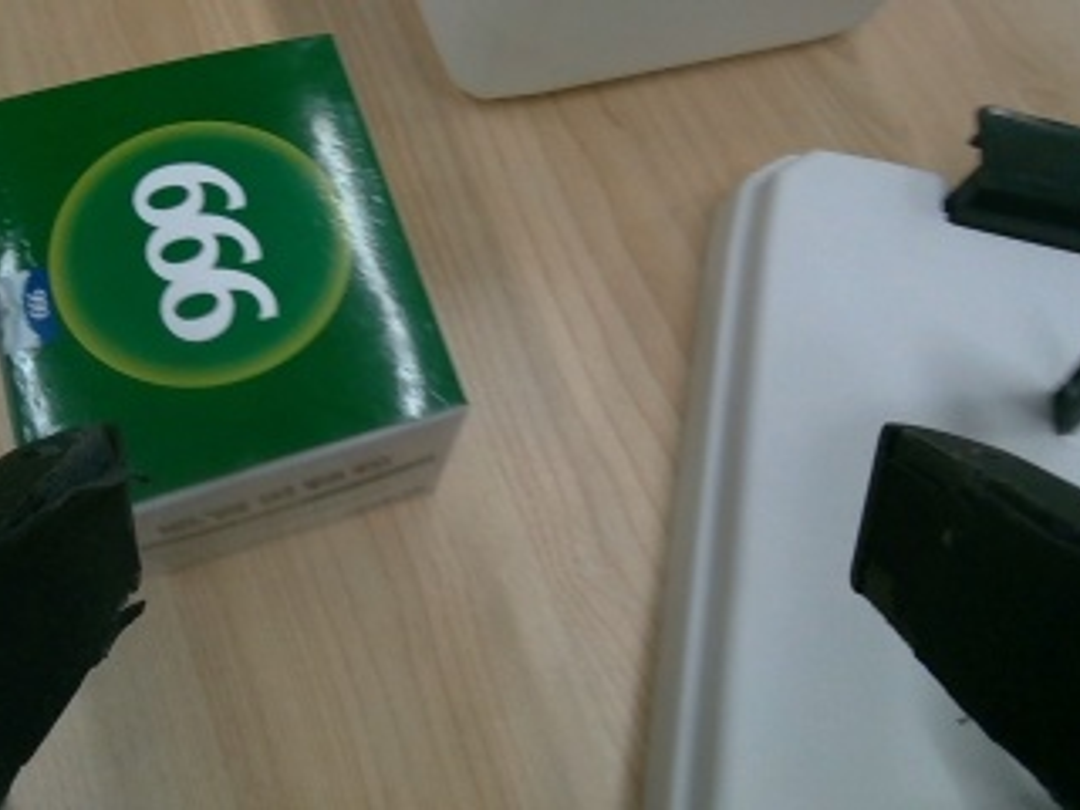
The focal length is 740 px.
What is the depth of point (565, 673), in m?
0.188
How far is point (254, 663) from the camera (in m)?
0.182
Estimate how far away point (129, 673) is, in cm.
17.9
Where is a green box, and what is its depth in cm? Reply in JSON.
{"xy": [214, 318], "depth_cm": 13.0}
